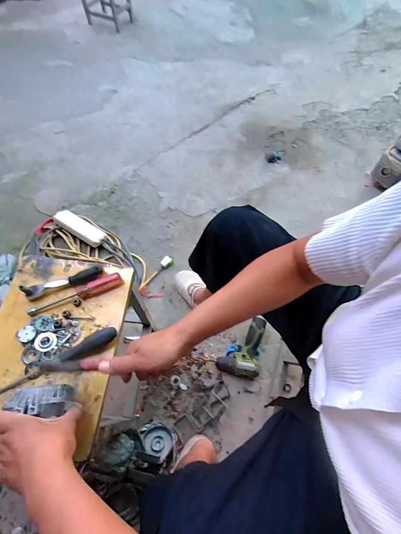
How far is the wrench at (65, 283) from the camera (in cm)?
51.1
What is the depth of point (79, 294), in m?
0.50
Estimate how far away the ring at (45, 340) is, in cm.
47.2
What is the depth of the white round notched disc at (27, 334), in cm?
47.5
